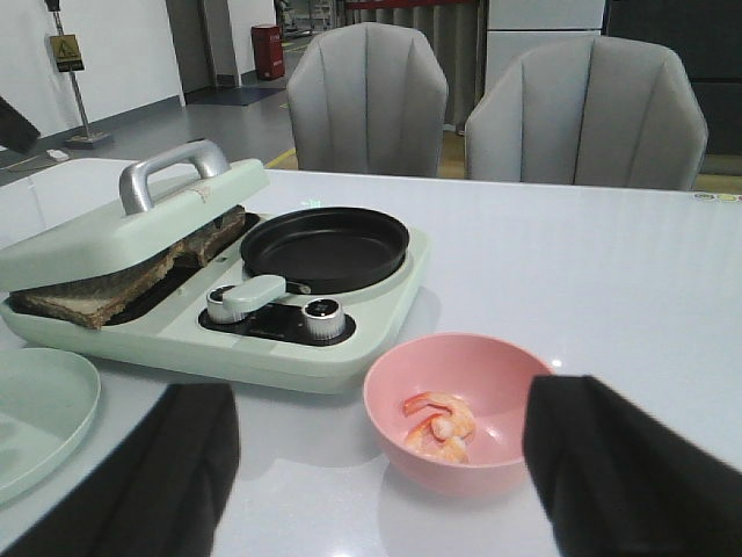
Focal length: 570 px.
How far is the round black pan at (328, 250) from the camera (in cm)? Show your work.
Physical size ≈ 15.7 cm
Edges: (241, 250), (405, 250)
Size in the image = 405 − 241 = 164 px
Depth = focal length × physical size ÷ size in the image = 570 × 15.7 ÷ 164 = 54.6 cm
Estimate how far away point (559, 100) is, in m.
1.289
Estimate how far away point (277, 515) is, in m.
0.370
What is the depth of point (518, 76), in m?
1.288
